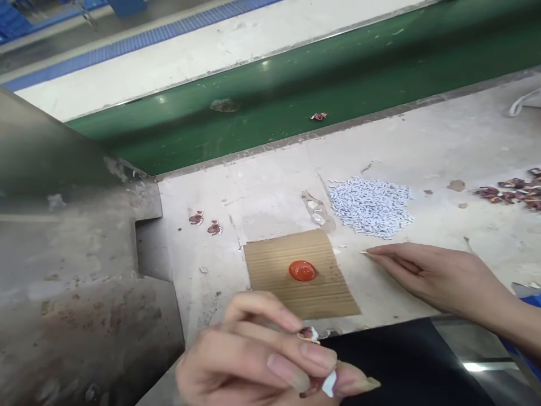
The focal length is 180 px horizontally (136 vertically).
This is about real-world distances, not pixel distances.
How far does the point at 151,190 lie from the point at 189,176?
0.283 ft

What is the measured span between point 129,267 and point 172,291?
11.1cm

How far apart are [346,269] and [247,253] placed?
0.155 metres

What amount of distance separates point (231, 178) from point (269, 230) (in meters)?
0.161

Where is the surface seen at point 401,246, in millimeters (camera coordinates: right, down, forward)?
(163, 73, 254)

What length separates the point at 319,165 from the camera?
0.368 metres

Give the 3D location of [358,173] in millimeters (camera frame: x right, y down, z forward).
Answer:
(158, -72, 361)

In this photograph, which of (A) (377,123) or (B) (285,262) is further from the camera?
(A) (377,123)

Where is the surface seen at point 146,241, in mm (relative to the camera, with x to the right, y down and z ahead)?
(-243, 99, 314)

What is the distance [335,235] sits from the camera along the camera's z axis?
0.311 metres

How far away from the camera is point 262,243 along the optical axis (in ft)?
1.003

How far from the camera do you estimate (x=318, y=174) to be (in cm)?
36.0

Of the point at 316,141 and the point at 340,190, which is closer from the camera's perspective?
the point at 340,190

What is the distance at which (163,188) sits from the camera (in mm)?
359

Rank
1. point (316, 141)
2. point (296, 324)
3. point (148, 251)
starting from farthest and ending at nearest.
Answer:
1. point (316, 141)
2. point (148, 251)
3. point (296, 324)

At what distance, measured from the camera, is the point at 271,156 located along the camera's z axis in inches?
15.00

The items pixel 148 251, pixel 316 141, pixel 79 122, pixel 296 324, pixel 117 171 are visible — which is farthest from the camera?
pixel 79 122

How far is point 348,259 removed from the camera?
0.298 m

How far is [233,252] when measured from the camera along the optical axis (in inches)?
11.90

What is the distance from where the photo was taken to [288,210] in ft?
1.093

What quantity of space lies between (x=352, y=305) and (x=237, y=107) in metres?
0.594

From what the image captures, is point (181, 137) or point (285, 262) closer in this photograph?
point (285, 262)

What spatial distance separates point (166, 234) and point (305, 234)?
0.852 feet
